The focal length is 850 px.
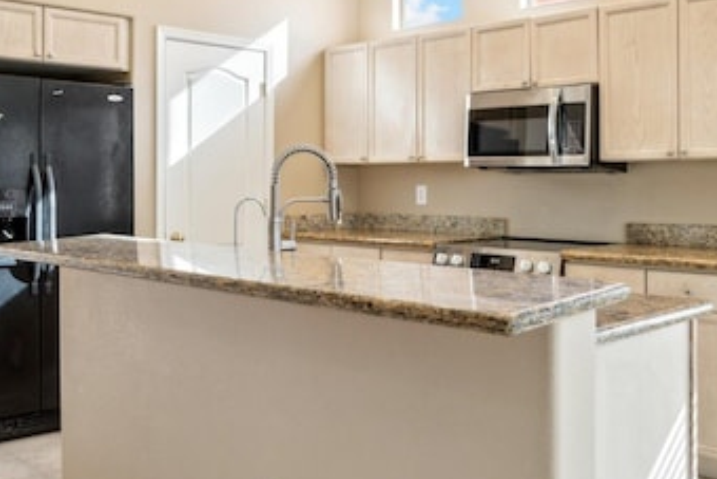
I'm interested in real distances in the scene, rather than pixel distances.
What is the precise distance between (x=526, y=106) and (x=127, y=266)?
2.67 meters

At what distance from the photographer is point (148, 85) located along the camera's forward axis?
4.56m

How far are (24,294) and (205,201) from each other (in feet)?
3.99

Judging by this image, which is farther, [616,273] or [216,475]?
[616,273]

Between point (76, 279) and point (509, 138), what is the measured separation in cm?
236

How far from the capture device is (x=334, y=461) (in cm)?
217

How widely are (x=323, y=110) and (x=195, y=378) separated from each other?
3226 millimetres

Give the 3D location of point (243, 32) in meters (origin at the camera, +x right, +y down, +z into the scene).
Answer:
(-0.69, -1.25, 5.03)

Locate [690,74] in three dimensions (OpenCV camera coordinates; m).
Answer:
(1.51, -0.75, 3.82)

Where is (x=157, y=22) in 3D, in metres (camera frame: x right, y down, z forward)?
(-1.11, -1.20, 4.58)

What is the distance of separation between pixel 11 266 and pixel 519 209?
2730mm

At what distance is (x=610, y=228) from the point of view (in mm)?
4469

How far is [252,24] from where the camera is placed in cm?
506

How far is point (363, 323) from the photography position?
206cm

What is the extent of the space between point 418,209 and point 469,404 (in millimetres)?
3640

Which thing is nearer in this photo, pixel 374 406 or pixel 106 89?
pixel 374 406

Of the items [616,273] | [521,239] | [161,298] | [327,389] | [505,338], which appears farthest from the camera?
[521,239]

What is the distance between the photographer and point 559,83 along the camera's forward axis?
14.1ft

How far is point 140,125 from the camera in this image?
14.9 feet

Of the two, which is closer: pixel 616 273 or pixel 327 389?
pixel 327 389

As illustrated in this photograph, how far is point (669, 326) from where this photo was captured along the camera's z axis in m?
2.24

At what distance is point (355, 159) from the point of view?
534 centimetres

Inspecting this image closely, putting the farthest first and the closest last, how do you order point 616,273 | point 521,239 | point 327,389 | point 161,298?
point 521,239 > point 616,273 > point 161,298 > point 327,389
